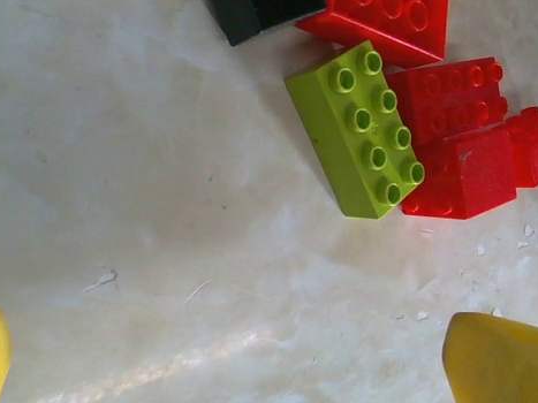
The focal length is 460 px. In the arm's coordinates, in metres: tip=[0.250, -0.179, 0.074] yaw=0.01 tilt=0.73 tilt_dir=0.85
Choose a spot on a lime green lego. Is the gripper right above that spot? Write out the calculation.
Lime green lego: pixel (343, 100)
Spot straight below the gripper: (128, 284)
Gap right in the image ≈ 0.075 m
Gap up in the image ≈ 0.065 m
Image right, in the arm's axes = (cos(yaw), sin(yaw)) = (cos(0.01), sin(0.01)) = (1.000, 0.010)
Image up, in the arm's axes = (-sin(yaw), cos(yaw)) = (-0.010, 1.000)
Move = gap right × image right + gap up × image up = 0.075 × (1.000, 0.010) + 0.065 × (-0.010, 1.000) = (0.074, 0.066) m
Goal = tip + move = (0.250, -0.179) + (0.074, 0.066) = (0.324, -0.113) m
Distance to move = √(0.074² + 0.066²) = 0.099 m
Lined up (within 0.02 m)? 0.099 ≥ 0.02, so no
